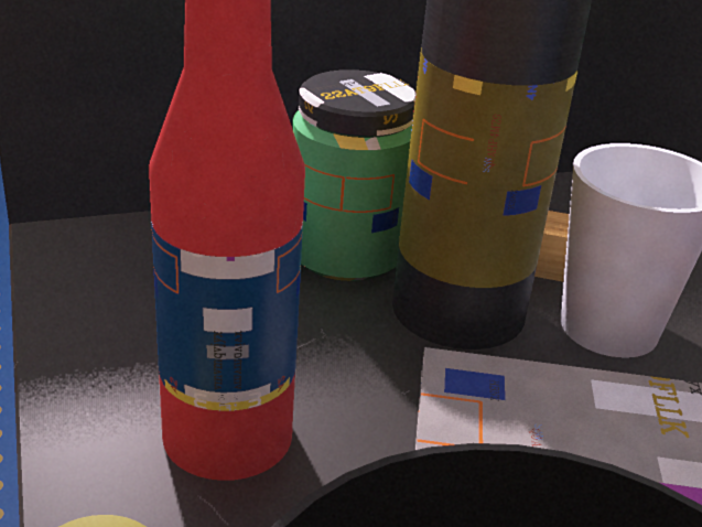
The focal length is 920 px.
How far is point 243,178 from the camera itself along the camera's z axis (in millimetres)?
331

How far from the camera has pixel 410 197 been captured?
47.9cm

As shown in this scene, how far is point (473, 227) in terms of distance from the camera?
45.9cm

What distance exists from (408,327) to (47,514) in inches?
8.41

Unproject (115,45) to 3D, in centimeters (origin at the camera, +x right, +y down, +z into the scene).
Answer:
(-19.4, -17.9, 75.4)

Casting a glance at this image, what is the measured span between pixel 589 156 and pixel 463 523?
250mm

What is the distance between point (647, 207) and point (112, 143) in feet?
1.651

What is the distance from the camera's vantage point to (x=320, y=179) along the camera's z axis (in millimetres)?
511

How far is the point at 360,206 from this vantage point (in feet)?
1.688

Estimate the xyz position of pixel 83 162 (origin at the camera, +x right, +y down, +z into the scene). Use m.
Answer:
(-0.233, -0.088, 0.799)

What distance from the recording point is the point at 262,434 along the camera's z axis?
0.399 meters

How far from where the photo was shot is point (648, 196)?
51.3cm

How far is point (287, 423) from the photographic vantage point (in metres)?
0.412

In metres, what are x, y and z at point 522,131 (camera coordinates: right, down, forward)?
(0.080, -0.061, 0.433)

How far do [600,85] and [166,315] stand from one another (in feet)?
2.222

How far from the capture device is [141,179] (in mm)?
825

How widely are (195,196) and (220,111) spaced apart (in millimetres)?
32

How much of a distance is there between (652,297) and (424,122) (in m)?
0.148
